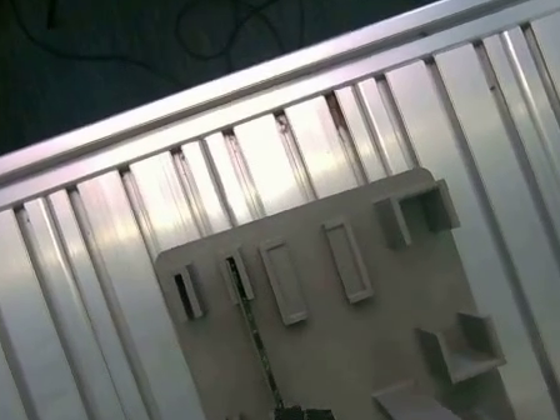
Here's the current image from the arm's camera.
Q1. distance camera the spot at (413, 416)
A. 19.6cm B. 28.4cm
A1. B

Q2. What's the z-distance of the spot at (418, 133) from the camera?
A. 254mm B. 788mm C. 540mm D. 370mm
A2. D

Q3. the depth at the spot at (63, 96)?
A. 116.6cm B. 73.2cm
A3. A

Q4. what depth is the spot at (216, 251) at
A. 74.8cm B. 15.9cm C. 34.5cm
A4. C

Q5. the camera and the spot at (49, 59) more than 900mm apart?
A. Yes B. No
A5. A

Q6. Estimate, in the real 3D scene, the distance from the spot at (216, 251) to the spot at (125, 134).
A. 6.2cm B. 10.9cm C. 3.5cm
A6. B

